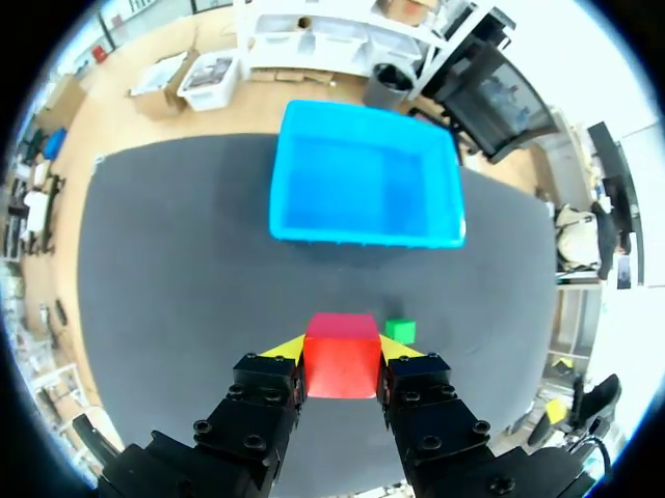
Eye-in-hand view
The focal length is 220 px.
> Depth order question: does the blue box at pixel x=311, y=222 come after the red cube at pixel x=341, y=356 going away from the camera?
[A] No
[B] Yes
[B]
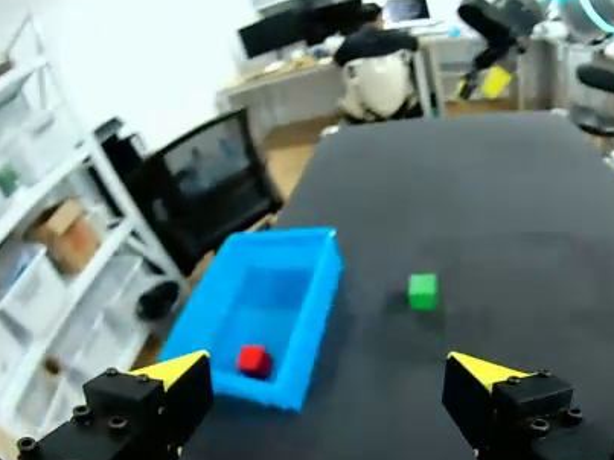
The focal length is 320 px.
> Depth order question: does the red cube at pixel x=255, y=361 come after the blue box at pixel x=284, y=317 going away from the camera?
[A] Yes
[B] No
[B]
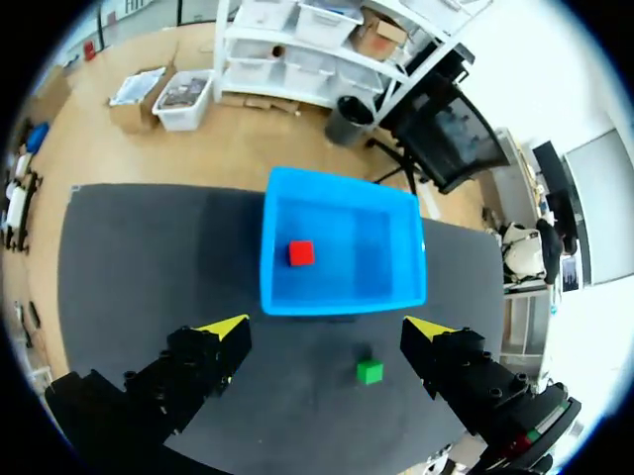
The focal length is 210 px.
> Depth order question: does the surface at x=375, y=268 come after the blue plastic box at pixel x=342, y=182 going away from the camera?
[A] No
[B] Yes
[B]
